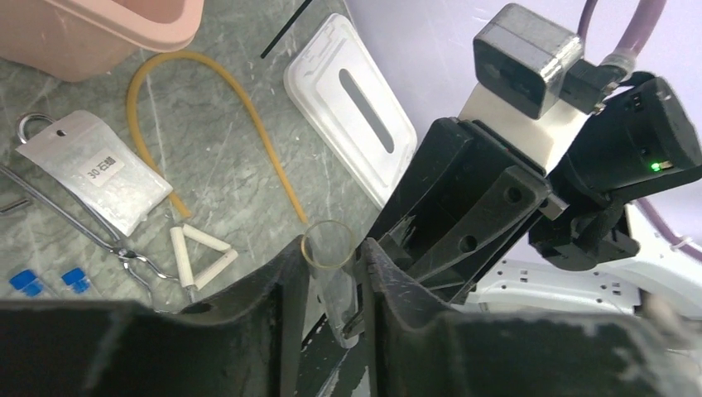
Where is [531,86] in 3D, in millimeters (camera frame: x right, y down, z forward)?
(83, -52, 162)

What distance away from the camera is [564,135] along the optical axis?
178mm

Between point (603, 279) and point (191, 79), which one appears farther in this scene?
point (603, 279)

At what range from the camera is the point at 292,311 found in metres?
0.098

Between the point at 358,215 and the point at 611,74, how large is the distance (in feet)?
1.408

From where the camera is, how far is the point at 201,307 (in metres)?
0.076

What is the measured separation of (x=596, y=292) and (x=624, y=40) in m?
0.382

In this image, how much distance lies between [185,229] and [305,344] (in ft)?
0.680

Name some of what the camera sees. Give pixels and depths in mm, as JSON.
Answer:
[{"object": "white triangle", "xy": [199, 252], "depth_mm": 351}, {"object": "small bag", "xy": [95, 169], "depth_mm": 282}]

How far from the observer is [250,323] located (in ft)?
0.207

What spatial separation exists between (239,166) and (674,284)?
0.446 metres

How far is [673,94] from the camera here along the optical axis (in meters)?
0.213

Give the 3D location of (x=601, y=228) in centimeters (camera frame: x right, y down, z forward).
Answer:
(18.5, 2.1, 26.1)

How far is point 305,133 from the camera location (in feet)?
1.623

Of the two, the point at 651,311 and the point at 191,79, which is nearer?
the point at 191,79

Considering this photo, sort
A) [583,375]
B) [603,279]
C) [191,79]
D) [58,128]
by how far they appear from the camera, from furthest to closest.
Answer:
[603,279] → [191,79] → [58,128] → [583,375]

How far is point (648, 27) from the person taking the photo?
154mm

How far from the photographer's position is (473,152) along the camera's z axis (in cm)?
19.4
